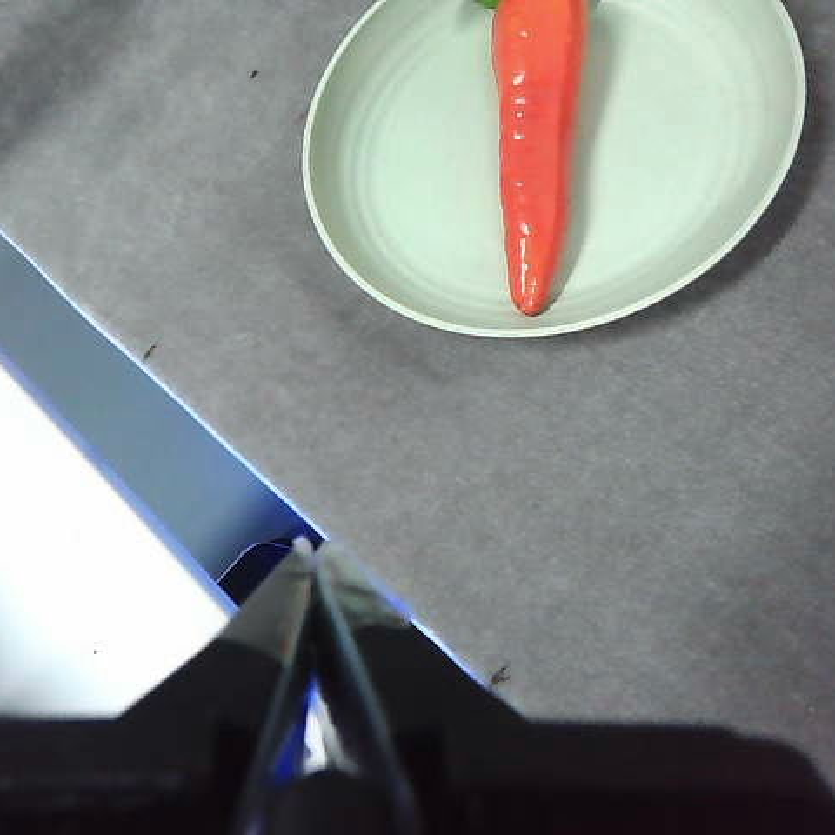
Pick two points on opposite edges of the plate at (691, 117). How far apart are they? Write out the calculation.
Physical size ≈ 19.1 cm
Opposite edges: (303, 168), (787, 168)
Size in pixels = 787 − 303 = 484 px
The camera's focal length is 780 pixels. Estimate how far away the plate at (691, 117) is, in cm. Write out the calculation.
Distance from the camera = focal length × physical size ÷ size in pixels = 780 × 19.1 ÷ 484 = 30.8 cm
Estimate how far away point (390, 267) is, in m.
0.345
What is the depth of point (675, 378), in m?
0.300
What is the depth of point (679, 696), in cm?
27.1
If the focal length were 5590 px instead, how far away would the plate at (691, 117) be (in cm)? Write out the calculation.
Distance from the camera = focal length × physical size ÷ size in pixels = 5590 × 19.1 ÷ 484 = 220.6 cm
